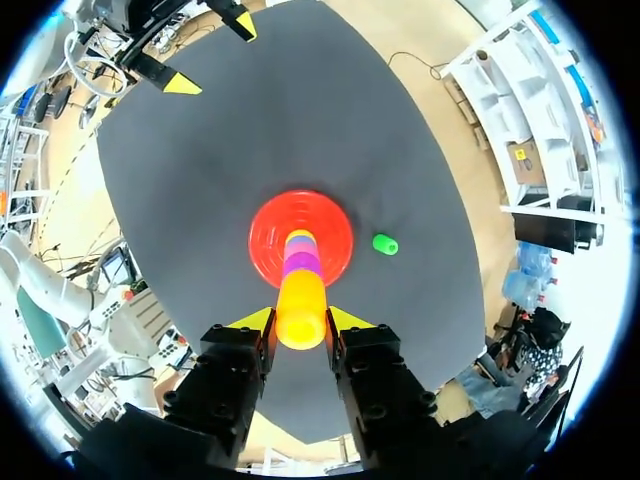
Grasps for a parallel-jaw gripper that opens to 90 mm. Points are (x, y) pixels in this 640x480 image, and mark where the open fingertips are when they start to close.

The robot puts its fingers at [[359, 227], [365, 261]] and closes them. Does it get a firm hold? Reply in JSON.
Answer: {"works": false, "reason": "misses"}

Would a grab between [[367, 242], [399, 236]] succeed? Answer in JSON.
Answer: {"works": true}

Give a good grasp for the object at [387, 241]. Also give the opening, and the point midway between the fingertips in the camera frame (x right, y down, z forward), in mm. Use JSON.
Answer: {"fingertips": [[378, 255], [389, 231]], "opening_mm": 46, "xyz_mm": [127, 17, 340]}

